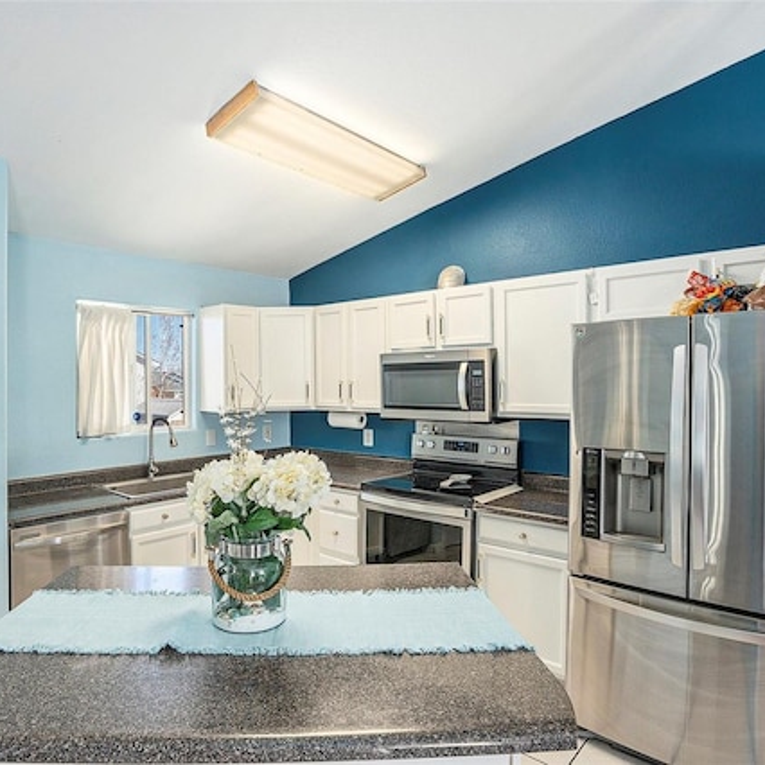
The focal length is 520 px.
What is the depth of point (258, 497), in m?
1.265
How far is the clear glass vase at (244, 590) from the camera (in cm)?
128.7
